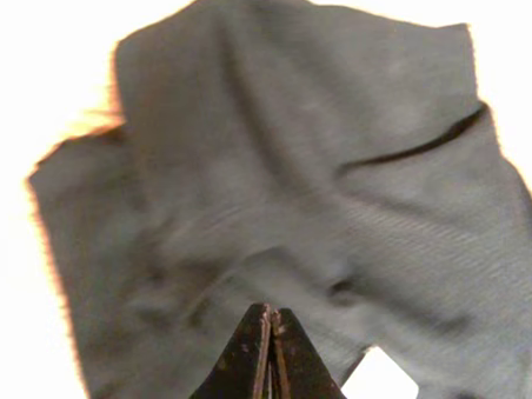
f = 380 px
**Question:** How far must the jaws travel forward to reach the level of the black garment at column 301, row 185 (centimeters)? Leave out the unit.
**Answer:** 7.2

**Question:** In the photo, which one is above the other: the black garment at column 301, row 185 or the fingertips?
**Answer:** the black garment at column 301, row 185

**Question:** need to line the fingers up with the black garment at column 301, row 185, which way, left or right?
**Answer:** right

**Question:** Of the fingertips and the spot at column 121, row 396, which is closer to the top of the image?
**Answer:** the fingertips

